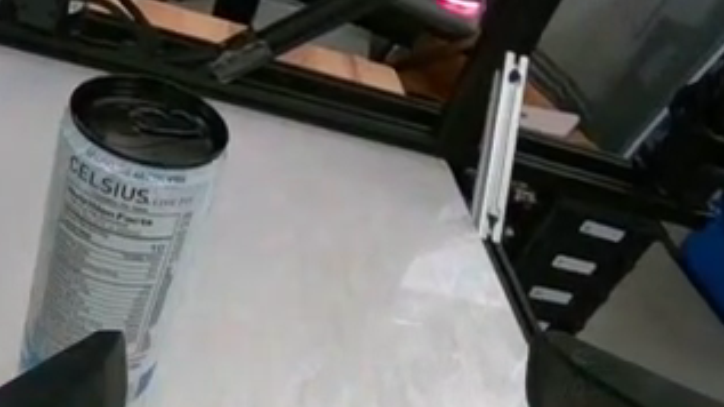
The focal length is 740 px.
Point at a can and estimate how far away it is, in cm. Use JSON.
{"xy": [145, 133], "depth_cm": 23.7}
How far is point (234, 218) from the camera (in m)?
0.481
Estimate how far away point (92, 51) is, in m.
0.571
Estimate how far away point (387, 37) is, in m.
0.814
